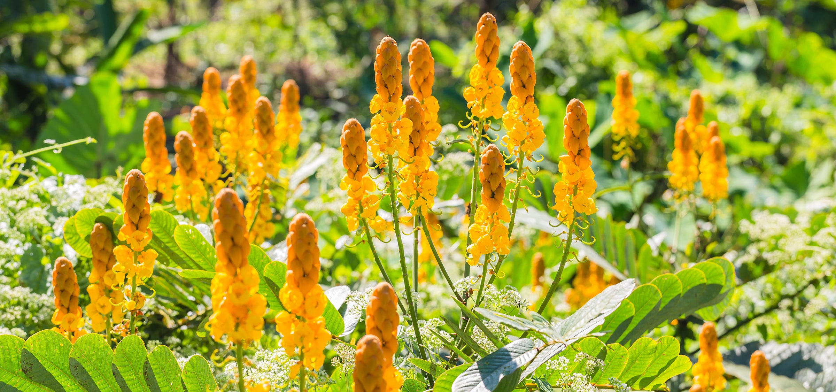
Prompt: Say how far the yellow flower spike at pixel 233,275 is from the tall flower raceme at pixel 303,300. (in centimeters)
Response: 7.8

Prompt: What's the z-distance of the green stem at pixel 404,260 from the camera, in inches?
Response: 42.3

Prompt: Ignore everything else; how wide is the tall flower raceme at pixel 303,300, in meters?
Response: 0.048

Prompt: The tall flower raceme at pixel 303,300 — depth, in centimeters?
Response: 85.1

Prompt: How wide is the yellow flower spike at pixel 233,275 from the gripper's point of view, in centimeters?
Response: 4.6

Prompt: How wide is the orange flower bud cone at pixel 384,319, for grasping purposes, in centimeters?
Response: 3.6

